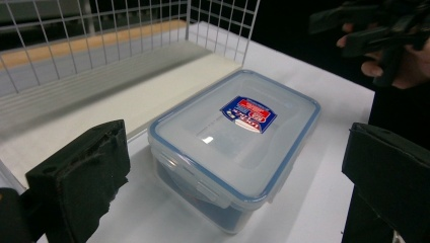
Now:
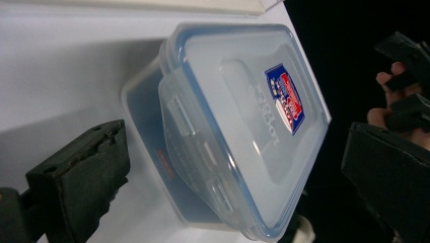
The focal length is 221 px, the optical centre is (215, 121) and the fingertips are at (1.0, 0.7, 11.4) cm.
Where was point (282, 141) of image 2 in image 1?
[250, 141]
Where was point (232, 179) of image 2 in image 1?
[208, 178]
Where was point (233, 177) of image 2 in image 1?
[207, 177]
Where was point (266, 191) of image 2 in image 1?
[241, 176]
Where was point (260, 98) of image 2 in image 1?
[217, 127]
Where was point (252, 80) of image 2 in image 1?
[208, 120]
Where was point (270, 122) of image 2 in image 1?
[231, 135]
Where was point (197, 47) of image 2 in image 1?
[165, 125]
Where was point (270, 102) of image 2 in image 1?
[228, 125]
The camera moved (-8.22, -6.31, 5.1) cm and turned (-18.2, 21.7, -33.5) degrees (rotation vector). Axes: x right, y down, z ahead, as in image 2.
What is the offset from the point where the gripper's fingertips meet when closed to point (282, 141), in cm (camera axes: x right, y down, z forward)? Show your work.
Match in image 1: (250, 141)
Lens distortion: small
Corrected for the turn = (250, 141) rotated by (18.2, -21.7, 33.5) degrees = (173, 65)
Parallax in x = 173 - 282 = -109 px
Pixels from centre = 173 - 215 = -42 px
Depth = (focal length * move right - pixels from centre * move ahead) / parallax = (221 * (-8.22) - (-42) * 5.1) / (-109) = (-1816.62 - (-214.2)) / (-109) = -1602.42 / (-109) = 14.7 cm
Right of the camera = (x - centre x) * depth / focal length = (282 - 215) * 14.7 / 221 = 4.5 cm
Down from the camera = (y - centre y) * depth / focal length = (141 - 121) * 14.7 / 221 = 1.3 cm
Offset = (right, down, depth) - fingertips = (4.5, 1.3, 14.7) - (1.0, 0.7, 11.4) = (3.5, 0.6, 3.3) cm
Between the fingers? no
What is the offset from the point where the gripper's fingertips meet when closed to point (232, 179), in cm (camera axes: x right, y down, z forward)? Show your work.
Match in image 1: (208, 178)
Lens distortion: small
Corrected for the turn = (208, 178) rotated by (18.2, -21.7, 33.5) degrees = (111, 72)
Parallax in x = 111 - 232 = -121 px
Pixels from centre = 111 - 215 = -104 px
Depth = (focal length * move right - pixels from centre * move ahead) / parallax = (221 * (-8.22) - (-104) * 5.1) / (-121) = (-1816.62 - (-530.4)) / (-121) = -1286.22 / (-121) = 10.6 cm
Right of the camera = (x - centre x) * depth / focal length = (232 - 215) * 10.6 / 221 = 0.8 cm
Down from the camera = (y - centre y) * depth / focal length = (179 - 121) * 10.6 / 221 = 2.8 cm
Offset = (right, down, depth) - fingertips = (0.8, 2.8, 10.6) - (1.0, 0.7, 11.4) = (-0.2, 2.1, -0.8) cm
Between the fingers? maybe
